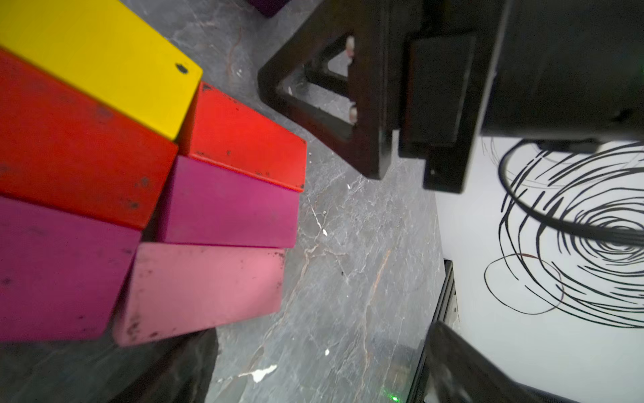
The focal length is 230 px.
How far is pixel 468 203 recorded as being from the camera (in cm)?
44.9

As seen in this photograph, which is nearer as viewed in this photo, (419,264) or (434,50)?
(434,50)

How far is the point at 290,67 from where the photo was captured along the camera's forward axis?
0.10m

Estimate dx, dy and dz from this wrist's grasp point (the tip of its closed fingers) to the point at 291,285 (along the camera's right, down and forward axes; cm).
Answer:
(-1.7, -0.4, 4.1)

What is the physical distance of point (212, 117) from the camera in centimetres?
8.9

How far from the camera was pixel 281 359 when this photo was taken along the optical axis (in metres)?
0.13

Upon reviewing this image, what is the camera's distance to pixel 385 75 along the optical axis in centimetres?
7.3

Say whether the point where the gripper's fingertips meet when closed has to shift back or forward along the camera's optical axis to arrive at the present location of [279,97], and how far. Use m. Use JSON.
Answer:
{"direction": "forward", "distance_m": 0.020}

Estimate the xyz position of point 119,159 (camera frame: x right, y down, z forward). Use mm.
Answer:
(-59, -12, 67)

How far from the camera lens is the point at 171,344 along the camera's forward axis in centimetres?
8.6

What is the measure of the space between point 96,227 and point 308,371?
13.4 cm

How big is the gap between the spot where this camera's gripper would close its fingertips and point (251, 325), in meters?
0.04

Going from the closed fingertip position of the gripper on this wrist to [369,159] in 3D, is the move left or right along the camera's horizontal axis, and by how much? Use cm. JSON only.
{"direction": "right", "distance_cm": 2.0}

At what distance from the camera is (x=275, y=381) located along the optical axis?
4.81 inches

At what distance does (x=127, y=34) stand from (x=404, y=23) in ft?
0.28

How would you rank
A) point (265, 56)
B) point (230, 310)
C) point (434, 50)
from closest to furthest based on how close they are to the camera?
1. point (434, 50)
2. point (230, 310)
3. point (265, 56)

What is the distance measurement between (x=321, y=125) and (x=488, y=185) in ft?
1.47

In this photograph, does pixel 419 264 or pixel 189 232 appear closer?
pixel 189 232

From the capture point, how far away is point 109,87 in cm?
6.6

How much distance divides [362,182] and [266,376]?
0.15 m

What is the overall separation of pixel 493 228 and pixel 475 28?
19.45 inches

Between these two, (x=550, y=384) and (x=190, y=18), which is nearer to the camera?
(x=190, y=18)

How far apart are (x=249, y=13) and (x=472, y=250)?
0.54 metres

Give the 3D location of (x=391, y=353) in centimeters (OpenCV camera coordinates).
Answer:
(7.7, 14.8, 23.9)

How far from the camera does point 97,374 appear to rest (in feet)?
0.23

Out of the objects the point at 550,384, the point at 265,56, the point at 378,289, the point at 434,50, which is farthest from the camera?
the point at 550,384

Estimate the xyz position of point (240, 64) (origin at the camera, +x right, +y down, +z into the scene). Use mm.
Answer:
(-41, -67, 117)
